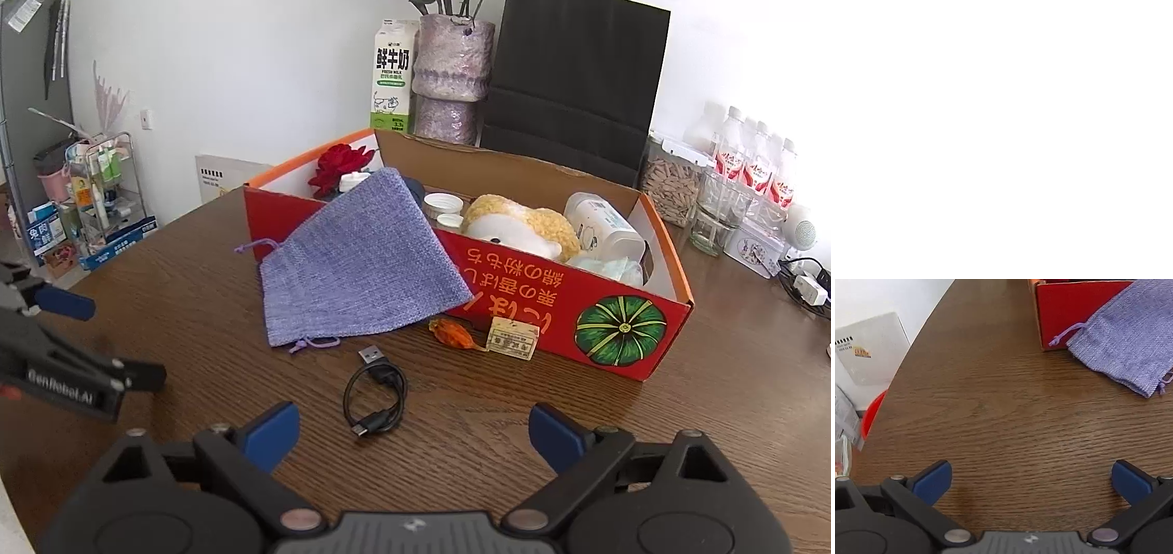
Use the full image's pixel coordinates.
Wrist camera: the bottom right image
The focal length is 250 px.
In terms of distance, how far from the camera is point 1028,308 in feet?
1.009

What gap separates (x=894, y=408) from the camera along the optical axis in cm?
23.4

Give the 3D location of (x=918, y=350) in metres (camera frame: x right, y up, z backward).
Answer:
(-0.106, 0.079, -0.291)

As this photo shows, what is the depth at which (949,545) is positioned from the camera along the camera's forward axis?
0.193ft

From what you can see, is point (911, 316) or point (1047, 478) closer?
point (1047, 478)

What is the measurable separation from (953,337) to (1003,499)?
0.212m

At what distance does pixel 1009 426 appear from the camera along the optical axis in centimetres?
19.4

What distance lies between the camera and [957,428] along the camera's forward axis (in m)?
0.203

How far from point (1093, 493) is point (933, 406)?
0.502 feet

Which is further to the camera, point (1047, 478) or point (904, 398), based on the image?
point (904, 398)

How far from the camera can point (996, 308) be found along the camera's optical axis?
32.4 cm

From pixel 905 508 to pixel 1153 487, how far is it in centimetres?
9.7

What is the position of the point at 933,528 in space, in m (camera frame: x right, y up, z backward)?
(-0.021, -0.032, -0.066)

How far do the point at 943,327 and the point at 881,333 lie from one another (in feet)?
2.353

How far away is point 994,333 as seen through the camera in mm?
283

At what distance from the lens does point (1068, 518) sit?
0.141m

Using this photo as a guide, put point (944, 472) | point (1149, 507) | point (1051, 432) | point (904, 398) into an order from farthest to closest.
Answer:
point (904, 398) → point (1051, 432) → point (944, 472) → point (1149, 507)
